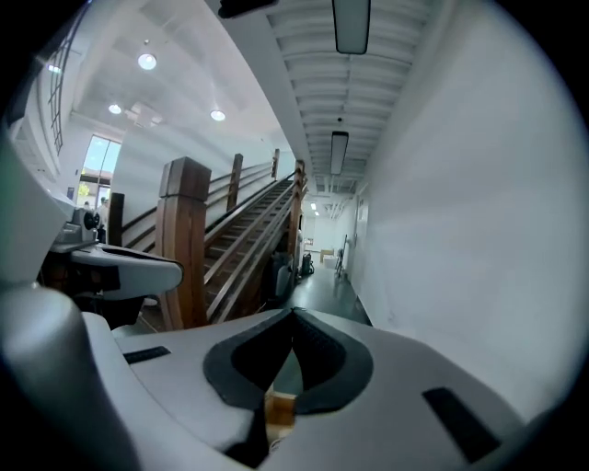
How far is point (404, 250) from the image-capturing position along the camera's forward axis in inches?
40.81

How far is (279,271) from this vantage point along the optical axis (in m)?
1.846

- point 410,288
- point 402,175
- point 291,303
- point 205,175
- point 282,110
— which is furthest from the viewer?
point 291,303

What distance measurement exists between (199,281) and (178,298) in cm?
11.8

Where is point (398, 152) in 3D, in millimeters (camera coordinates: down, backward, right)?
(-908, -1142, 1102)

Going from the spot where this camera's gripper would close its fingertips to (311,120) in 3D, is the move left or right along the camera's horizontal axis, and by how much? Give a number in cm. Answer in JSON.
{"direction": "right", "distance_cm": 22.5}

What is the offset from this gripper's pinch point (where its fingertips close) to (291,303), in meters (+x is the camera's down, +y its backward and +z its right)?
(1.012, -2.007, -0.064)

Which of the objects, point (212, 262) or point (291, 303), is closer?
point (212, 262)

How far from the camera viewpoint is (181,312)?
41.6 cm

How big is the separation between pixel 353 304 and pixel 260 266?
172.2 centimetres

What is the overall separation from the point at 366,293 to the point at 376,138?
2445mm

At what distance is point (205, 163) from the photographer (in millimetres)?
1901

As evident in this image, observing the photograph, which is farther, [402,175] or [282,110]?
[282,110]

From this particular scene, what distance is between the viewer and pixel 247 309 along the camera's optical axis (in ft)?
4.252

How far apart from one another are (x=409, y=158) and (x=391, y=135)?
2.146ft

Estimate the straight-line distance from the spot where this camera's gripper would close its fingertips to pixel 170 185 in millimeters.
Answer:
592

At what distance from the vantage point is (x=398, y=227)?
1186 millimetres

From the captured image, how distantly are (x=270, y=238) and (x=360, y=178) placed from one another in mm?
2570

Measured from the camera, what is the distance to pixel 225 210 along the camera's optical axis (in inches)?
98.23

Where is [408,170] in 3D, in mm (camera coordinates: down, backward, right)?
(-610, -994, 1029)

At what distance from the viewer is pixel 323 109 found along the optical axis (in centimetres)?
135.2

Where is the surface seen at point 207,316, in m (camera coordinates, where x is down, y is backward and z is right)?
(0.448, -0.639, -0.495)

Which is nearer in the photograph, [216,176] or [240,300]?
[240,300]

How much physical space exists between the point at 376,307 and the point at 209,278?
1.729 meters

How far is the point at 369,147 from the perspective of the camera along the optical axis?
201.7 cm

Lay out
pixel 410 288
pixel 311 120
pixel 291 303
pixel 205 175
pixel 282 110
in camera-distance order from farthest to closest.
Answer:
1. pixel 291 303
2. pixel 311 120
3. pixel 282 110
4. pixel 410 288
5. pixel 205 175

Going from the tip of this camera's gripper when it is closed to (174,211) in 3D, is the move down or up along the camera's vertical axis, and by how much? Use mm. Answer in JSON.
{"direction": "up", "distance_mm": 145}
